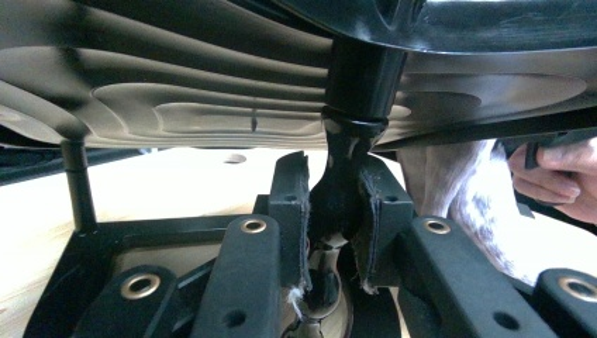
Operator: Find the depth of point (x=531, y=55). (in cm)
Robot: 7.1 cm
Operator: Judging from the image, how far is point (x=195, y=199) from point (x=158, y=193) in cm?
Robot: 4.6 cm
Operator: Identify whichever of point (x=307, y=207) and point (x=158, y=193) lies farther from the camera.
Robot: point (x=158, y=193)
